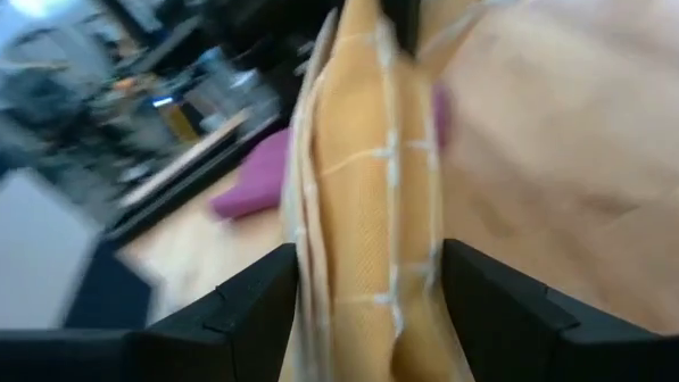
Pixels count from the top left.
(1) What's the distance to the spot at <303, 241> from the camera position?
Solution: It's roughly 0.101 m from the lens.
(2) Tell me how far into the scene the spot at <337, 105> sits, measured from the camera.
Solution: The camera is 0.104 m from the spot at <337, 105>.
(3) Looking at this photo, is the spot at <272, 143> farther from the camera than the spot at <657, 119>?
Solution: yes
(4) How far off is the spot at <323, 94> from whoever took this picture?
Solution: Around 0.106 m.
(5) Which one's further back, the spot at <540, 210> or the spot at <54, 274>?
Solution: The spot at <54, 274> is the more distant one.
(6) Find the distance between the spot at <540, 210> and the spot at <657, 119>.
Solution: 0.070 m
